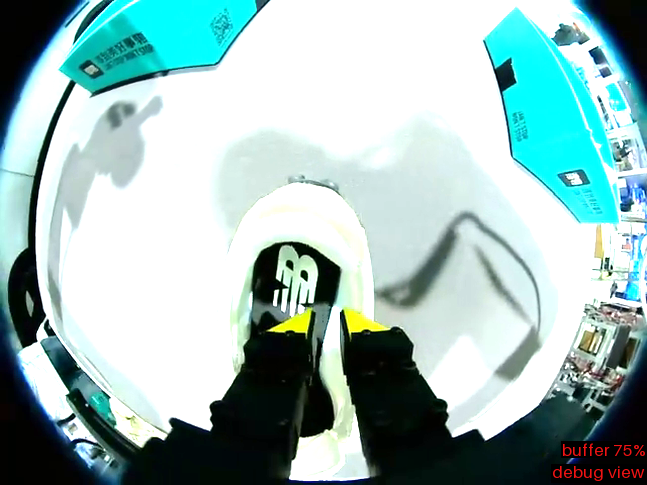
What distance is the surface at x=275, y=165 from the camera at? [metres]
approximately 0.180 m

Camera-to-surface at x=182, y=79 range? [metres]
approximately 0.169 m

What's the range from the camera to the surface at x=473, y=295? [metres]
approximately 0.196 m

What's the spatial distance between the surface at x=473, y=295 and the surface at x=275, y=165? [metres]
approximately 0.249 m

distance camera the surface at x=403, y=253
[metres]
approximately 0.189 m

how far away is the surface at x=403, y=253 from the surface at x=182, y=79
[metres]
approximately 0.330 m

